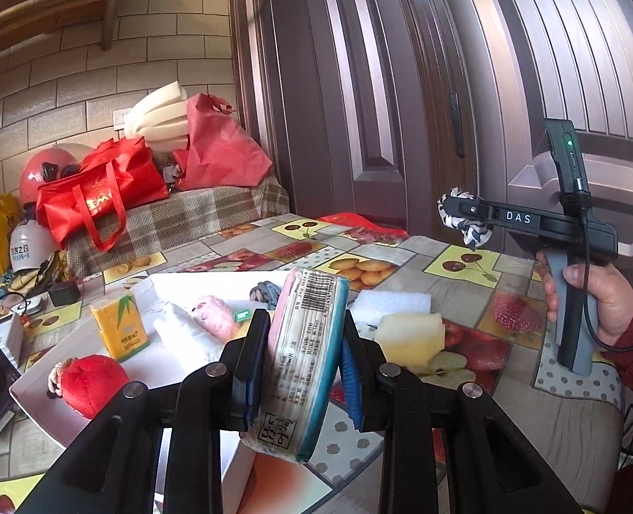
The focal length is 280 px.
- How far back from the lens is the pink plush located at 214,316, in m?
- 0.253 metres.
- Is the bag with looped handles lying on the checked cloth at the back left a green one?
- No, that bag is red.
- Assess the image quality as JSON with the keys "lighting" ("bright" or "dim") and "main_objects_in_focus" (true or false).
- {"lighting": "bright", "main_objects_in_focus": true}
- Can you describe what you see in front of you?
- My black gripper holds a packet with a barcode over a table covered in a fruit-patterned cloth, with a white tray of small items, sponges, red bags at the back, and a person's hand holding another gripper device on the right.
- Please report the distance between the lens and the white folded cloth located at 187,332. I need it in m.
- 0.213 metres.
